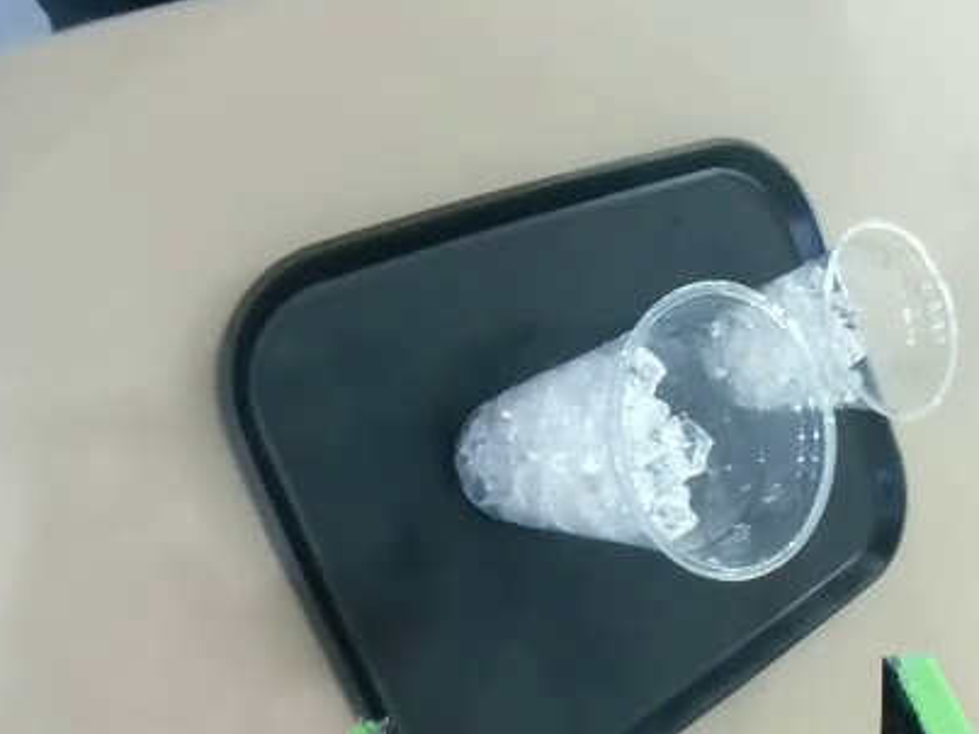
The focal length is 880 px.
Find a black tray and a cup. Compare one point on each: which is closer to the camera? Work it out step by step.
Black tray: at (530, 662), depth ~ 38.8 cm
Cup: at (632, 443), depth ~ 24.8 cm
Comparison: 24.8 < 38.8
Closer: cup
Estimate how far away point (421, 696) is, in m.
0.359
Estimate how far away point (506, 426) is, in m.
0.330
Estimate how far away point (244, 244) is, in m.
0.337
